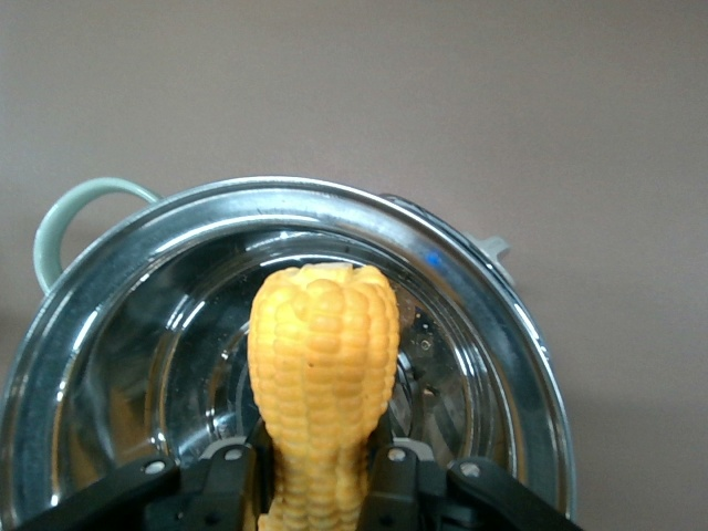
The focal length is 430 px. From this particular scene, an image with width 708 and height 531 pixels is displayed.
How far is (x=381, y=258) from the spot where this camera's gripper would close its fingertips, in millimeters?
71

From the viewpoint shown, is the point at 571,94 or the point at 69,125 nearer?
the point at 571,94

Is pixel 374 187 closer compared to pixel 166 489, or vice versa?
pixel 166 489

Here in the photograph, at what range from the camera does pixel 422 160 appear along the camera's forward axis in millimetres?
308

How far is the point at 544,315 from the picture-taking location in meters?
0.291

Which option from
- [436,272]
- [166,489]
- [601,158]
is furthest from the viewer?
[601,158]

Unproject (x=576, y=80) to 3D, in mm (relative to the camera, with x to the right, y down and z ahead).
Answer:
(155, -132, 299)

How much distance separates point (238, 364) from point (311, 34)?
0.821ft

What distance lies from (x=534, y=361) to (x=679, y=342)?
0.191m

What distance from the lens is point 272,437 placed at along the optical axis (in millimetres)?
129

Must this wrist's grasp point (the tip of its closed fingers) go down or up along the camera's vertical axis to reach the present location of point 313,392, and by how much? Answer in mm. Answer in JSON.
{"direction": "up", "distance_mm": 24}

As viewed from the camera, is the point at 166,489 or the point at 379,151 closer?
the point at 166,489

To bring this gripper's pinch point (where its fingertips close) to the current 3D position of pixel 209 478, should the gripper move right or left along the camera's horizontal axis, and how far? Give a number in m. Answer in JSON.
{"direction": "left", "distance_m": 0.026}

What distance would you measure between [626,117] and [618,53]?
0.047 m

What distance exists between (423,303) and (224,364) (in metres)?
0.113

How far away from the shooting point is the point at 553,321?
29.0 centimetres

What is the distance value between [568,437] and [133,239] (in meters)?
0.183

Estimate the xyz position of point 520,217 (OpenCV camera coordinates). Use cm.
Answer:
(11.4, -3.5, 29.7)

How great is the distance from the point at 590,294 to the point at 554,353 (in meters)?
0.046

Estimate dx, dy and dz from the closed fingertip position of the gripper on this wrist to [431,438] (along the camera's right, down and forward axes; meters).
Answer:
(0.050, 0.030, 0.060)

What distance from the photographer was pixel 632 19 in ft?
0.977

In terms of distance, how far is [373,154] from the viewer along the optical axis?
31.3 cm

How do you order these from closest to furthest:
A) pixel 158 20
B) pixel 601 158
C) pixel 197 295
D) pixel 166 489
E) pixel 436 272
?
pixel 166 489 → pixel 436 272 → pixel 197 295 → pixel 601 158 → pixel 158 20

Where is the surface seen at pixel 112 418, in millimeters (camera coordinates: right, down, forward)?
(-114, 70, 197)

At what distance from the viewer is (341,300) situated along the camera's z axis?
0.123 metres

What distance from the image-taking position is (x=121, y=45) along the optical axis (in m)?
0.344

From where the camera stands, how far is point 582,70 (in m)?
0.299
